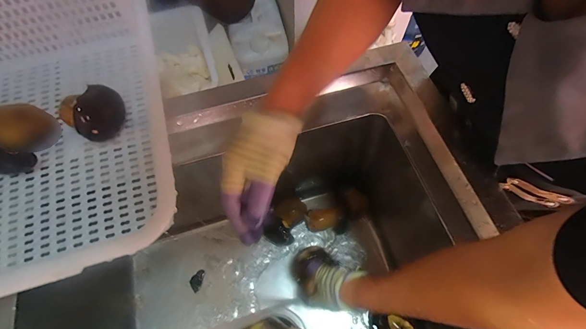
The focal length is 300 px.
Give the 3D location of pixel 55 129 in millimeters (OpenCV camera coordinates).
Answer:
(-313, -46, 398)

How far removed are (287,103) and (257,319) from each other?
432 mm

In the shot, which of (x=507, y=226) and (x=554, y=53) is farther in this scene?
(x=507, y=226)

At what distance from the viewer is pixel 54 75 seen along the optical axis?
0.435m

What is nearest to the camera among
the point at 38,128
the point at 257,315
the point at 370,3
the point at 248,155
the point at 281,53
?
the point at 248,155

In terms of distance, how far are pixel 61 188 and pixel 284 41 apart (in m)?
0.844

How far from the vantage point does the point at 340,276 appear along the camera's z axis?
426 millimetres

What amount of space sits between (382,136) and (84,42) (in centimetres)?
47.5

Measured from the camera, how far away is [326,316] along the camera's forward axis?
1.885ft

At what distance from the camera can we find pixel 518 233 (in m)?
0.261

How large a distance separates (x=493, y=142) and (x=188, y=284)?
1.835 feet

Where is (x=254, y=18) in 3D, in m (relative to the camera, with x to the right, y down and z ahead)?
(-0.140, -0.528, 1.094)

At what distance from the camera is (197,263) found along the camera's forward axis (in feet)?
1.939

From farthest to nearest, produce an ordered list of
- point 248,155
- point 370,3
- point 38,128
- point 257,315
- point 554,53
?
point 257,315 > point 38,128 > point 370,3 > point 248,155 > point 554,53

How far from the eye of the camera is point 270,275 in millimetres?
590

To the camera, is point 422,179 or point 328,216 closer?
point 422,179

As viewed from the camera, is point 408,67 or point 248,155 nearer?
point 248,155

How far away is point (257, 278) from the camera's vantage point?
1.921 ft

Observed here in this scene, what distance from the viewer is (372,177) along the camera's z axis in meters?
0.604

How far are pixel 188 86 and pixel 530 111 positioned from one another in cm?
70.7

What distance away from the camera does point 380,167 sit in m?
0.561

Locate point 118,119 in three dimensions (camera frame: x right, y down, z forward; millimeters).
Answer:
(-228, -59, 395)

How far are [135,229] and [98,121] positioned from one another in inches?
5.58
